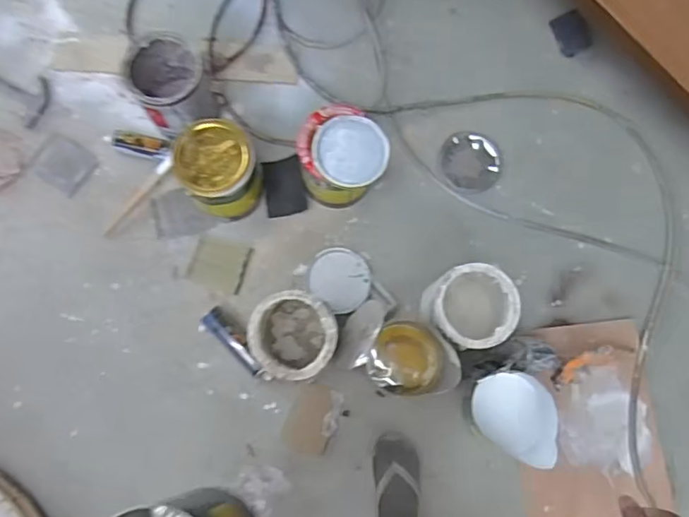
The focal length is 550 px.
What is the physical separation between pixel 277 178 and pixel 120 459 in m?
0.737

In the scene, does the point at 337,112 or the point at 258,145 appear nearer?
the point at 337,112

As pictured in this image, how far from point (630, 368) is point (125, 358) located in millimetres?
1157

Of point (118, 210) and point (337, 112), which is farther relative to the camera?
point (118, 210)

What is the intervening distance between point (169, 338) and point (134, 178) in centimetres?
38.9

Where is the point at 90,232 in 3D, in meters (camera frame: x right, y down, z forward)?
(-0.597, -0.062, 1.284)

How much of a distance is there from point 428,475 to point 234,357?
1.621 feet

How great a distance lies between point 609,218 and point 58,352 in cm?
135.7

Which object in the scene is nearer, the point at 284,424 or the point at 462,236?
the point at 284,424

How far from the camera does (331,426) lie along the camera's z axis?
4.017 feet

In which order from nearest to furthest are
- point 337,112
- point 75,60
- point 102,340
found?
point 337,112 → point 102,340 → point 75,60

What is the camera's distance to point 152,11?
4.613 ft

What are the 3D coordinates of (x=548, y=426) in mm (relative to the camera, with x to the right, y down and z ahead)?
(384, 315, 1024)

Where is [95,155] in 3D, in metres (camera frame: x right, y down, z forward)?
(-0.607, -0.252, 1.330)

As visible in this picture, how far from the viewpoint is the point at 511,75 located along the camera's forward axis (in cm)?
145.8

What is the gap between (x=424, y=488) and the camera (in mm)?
1150

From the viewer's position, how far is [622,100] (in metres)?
1.398

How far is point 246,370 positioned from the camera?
1.222m

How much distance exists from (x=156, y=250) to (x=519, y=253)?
864 mm

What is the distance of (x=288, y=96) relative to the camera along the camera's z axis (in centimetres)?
138.7

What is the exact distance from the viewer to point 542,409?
1.036m

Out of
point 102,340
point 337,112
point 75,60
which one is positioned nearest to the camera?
point 337,112

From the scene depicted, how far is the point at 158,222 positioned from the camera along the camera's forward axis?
129.8 centimetres
